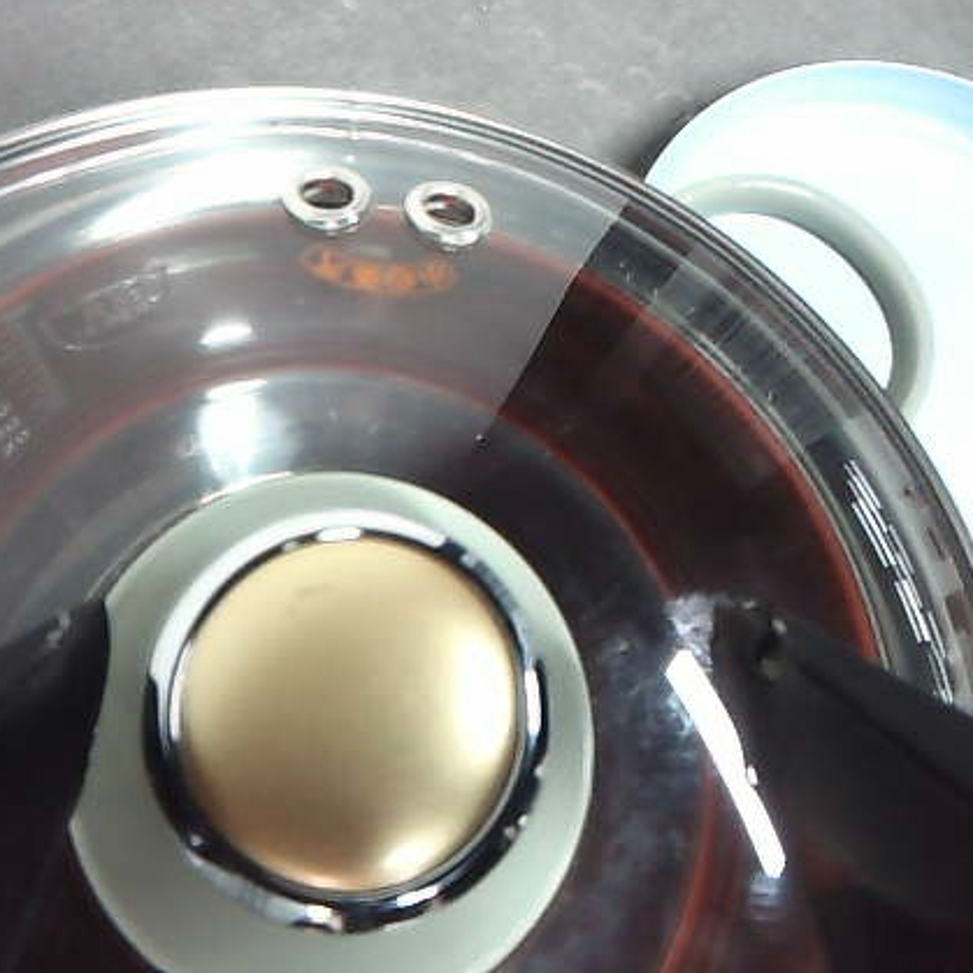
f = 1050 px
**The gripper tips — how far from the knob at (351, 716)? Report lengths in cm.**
1.9 centimetres

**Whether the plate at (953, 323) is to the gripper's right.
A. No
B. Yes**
B

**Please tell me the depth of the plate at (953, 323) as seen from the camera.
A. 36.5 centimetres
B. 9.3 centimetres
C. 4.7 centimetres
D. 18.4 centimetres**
A

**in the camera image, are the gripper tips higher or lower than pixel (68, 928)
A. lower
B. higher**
B

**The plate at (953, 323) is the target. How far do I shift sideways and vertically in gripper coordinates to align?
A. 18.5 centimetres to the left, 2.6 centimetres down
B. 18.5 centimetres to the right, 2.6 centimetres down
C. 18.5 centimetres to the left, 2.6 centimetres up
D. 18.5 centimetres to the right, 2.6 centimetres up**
B

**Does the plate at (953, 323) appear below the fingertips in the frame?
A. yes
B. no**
B

